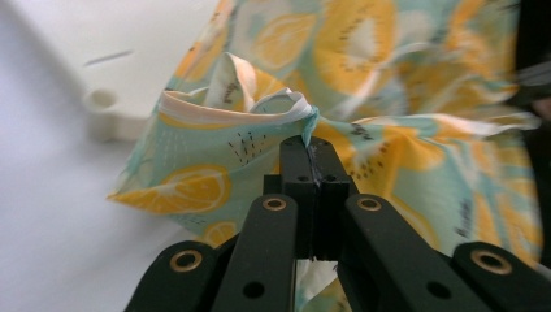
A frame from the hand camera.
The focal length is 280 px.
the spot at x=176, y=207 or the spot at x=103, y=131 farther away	The spot at x=103, y=131.
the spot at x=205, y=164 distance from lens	12 cm.
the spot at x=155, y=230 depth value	17 cm.
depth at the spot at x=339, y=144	13 cm.
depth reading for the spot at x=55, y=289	14 cm.
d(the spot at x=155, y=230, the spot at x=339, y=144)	12 cm.
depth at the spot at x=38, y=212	15 cm.
